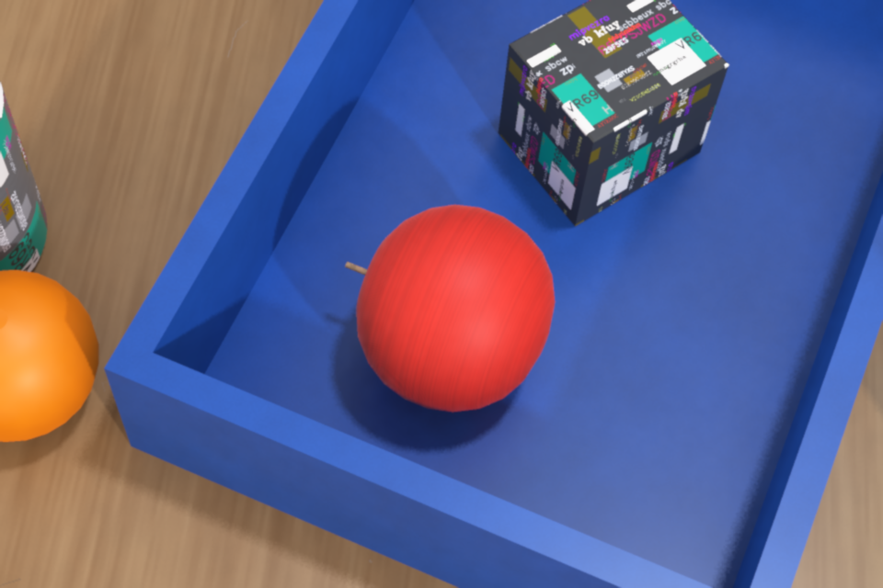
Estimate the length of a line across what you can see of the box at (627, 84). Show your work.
Real span ≈ 10.1 cm
Edge pixels: (513, 152), (705, 38)
Span in the image = √((705 - 513)² + (152 - 38)²) = 223 px
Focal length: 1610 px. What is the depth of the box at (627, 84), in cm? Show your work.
Distance from the camera = focal length × real span / span in the image = 1610 × 10.1 / 223 = 72.9 cm
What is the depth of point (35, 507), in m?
0.649
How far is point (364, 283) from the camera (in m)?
0.634
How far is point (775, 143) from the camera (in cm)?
74.2
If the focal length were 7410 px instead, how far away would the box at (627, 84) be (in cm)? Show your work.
Distance from the camera = focal length × real span / span in the image = 7410 × 10.1 / 223 = 335.6 cm
